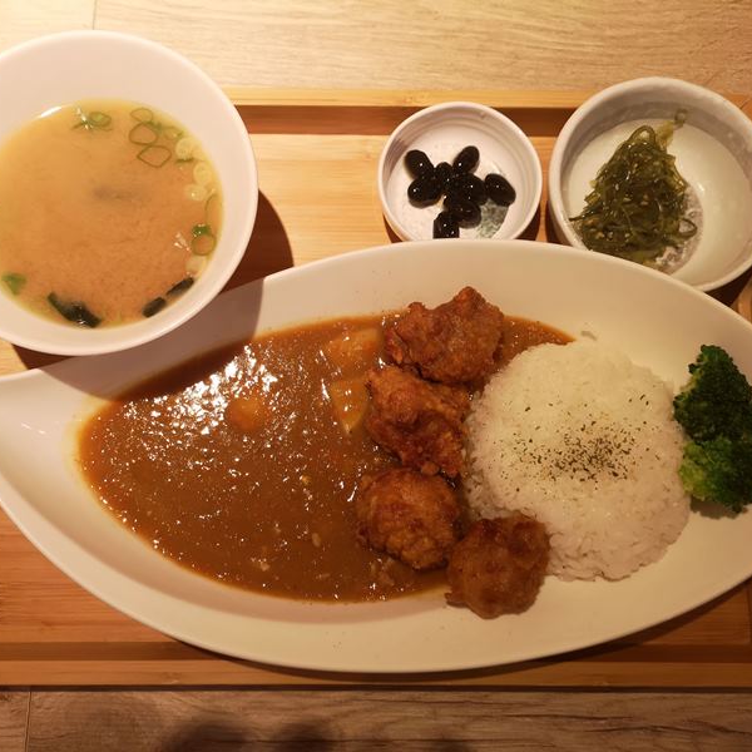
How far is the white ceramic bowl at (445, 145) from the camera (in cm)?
38.0
